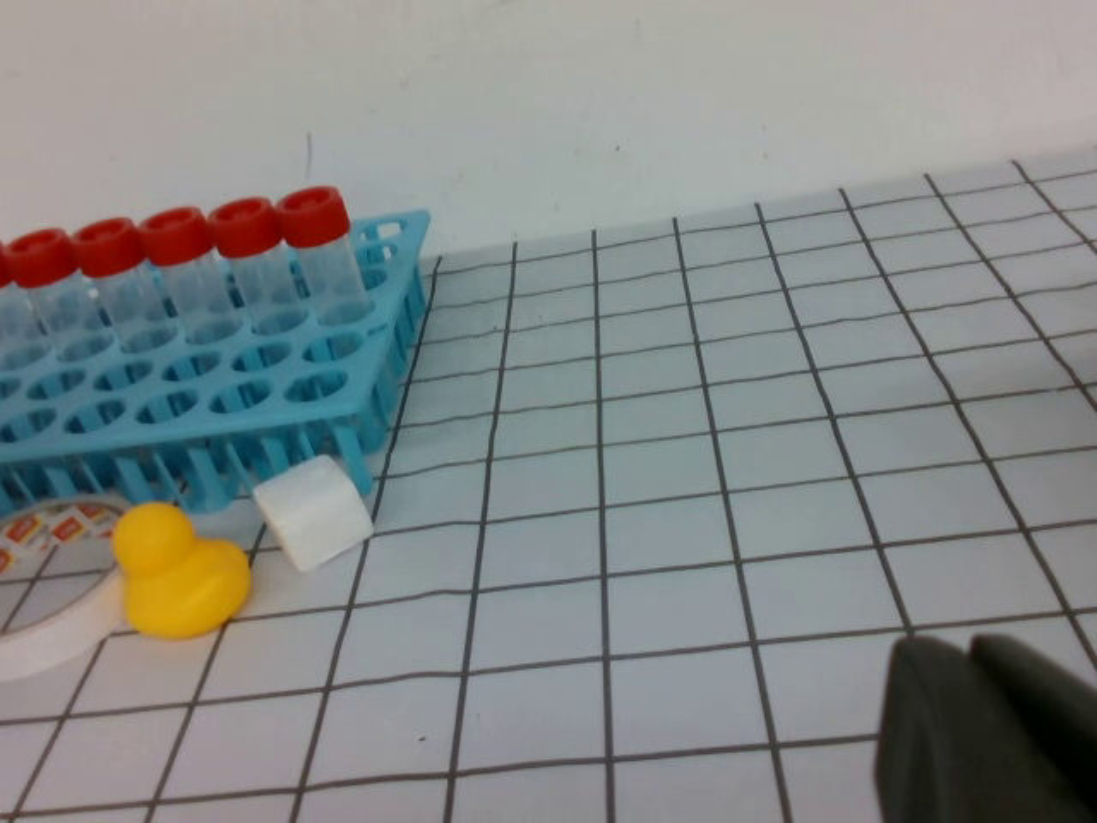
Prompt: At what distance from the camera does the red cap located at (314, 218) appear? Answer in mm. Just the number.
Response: 375

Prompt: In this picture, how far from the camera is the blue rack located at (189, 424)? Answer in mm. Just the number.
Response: 354

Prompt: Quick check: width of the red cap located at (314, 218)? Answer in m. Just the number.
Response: 0.023

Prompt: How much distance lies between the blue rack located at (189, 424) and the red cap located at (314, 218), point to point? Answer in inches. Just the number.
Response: 3.4

